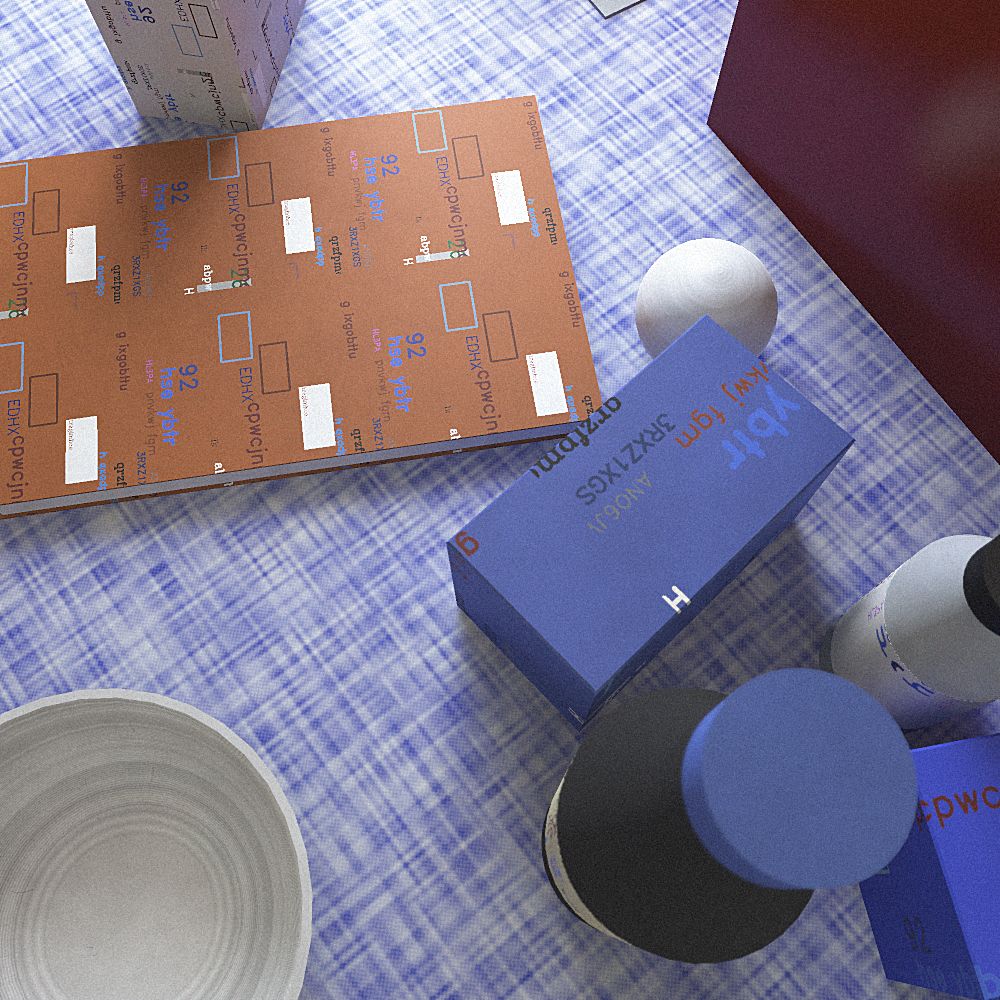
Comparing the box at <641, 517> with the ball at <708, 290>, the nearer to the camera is the box.
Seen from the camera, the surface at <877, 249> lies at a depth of 40.7 cm.
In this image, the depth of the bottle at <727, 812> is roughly 13.7 cm.
